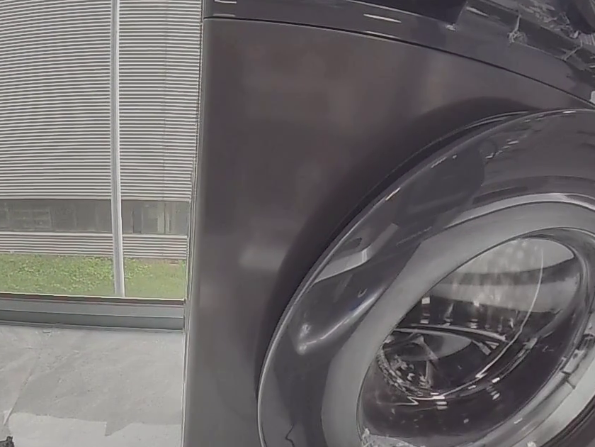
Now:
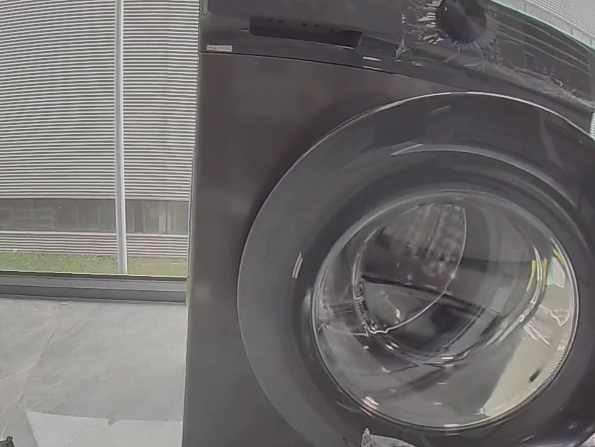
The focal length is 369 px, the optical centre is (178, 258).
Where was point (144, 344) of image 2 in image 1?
[136, 383]
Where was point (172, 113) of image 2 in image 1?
[171, 114]
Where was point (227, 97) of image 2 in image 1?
[248, 95]
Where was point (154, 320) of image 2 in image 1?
[147, 353]
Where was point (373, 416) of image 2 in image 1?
out of view
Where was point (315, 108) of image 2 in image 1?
[387, 116]
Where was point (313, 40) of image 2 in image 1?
[386, 6]
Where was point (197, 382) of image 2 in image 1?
out of view
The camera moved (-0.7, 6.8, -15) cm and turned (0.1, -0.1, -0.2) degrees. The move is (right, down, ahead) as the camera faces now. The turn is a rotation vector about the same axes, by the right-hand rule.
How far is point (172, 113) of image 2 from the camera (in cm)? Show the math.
In image 1: (171, 114)
Lens distortion: small
Without the rotation = (171, 114) rotated by (-0.1, 0.1, 0.2) degrees = (172, 115)
Shift in y = 115 − 113 = 2 px, too small to triangulate
Estimated depth ≈ 107.1 cm
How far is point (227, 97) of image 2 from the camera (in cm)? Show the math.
In image 1: (248, 95)
Lens distortion: too large to triangulate
Estimated depth ≈ 37.0 cm
